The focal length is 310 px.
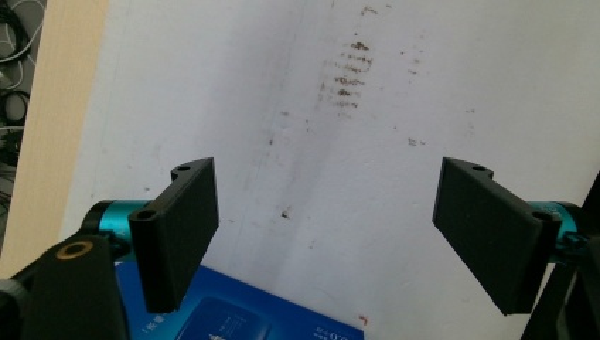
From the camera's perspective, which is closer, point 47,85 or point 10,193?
point 47,85

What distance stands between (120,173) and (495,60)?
0.394m

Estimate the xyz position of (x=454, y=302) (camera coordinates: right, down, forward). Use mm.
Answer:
(154, 132, 303)

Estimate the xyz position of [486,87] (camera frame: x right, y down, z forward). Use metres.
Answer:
(0.170, -0.076, 0.279)

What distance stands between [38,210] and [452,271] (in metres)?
0.481

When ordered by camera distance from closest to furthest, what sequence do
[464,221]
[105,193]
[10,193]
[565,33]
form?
[464,221] < [565,33] < [105,193] < [10,193]

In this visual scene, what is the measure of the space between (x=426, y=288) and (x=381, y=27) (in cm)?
25.7

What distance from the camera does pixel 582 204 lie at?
0.967 ft

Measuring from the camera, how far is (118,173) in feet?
1.112

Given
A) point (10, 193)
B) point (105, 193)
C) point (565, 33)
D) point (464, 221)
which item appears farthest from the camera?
point (10, 193)

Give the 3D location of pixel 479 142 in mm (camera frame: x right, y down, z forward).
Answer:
(167, -26, 285)

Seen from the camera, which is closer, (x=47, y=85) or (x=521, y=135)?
(x=521, y=135)

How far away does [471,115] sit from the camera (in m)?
0.283

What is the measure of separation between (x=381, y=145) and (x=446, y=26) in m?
0.122

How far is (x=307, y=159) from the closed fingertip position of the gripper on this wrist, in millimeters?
196

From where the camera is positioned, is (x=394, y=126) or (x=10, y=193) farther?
(x=10, y=193)

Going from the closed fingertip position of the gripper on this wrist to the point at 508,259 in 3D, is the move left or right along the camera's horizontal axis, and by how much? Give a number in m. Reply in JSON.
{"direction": "right", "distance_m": 0.041}

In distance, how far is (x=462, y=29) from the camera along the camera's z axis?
0.277 m

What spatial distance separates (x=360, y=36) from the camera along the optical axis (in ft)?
0.949

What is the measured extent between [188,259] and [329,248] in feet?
0.807

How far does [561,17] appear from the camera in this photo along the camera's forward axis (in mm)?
265

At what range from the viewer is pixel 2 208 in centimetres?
116.0

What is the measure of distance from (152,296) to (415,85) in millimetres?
280

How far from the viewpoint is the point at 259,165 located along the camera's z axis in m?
0.316

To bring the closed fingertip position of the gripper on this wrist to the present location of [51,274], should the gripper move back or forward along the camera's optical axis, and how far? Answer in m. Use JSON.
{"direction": "back", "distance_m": 0.057}

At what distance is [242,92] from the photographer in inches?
12.22

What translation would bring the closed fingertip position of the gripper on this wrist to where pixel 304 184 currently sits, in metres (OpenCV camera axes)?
(-0.005, 0.008, 0.198)
